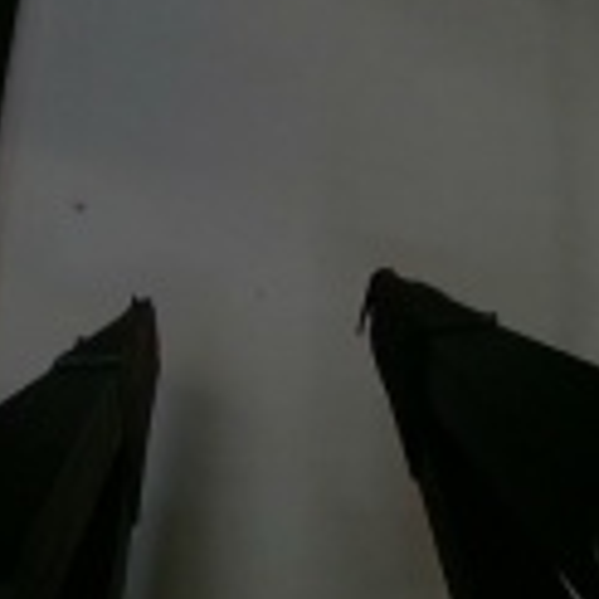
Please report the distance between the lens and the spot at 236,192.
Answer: About 177 mm
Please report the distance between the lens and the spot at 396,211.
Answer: About 184 mm
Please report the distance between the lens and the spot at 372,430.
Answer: About 174 mm
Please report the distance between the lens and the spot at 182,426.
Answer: About 166 mm
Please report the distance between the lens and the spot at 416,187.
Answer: About 186 mm
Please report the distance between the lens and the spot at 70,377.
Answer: About 109 mm
